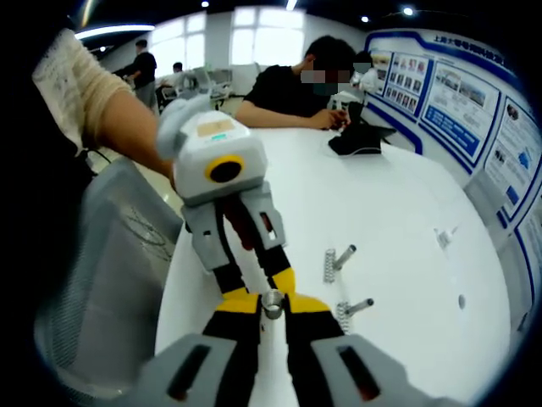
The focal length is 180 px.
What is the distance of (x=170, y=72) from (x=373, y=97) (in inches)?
173.70

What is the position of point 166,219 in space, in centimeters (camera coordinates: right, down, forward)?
(-18.1, 1.6, 26.0)

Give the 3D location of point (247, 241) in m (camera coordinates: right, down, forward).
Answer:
(-0.027, 0.033, 0.181)

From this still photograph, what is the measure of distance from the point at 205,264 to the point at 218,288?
4.20 inches

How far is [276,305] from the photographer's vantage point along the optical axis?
0.117 metres

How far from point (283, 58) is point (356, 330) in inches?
185.40

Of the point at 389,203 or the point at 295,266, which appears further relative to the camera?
the point at 389,203

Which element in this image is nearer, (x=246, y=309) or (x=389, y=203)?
(x=246, y=309)

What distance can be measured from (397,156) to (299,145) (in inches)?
17.30

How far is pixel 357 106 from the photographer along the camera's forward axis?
184.3cm

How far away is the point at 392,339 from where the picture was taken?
6.61 inches

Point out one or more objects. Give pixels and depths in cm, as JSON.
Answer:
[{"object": "person", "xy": [296, 85], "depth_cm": 55.4}, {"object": "spring", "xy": [343, 315], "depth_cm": 20.2}]

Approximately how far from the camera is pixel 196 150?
9.7 centimetres

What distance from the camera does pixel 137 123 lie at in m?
0.179

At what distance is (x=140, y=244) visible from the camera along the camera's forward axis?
0.831 ft

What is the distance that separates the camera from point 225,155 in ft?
0.344

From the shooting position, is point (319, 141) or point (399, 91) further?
point (399, 91)

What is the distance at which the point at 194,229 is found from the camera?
14.2cm
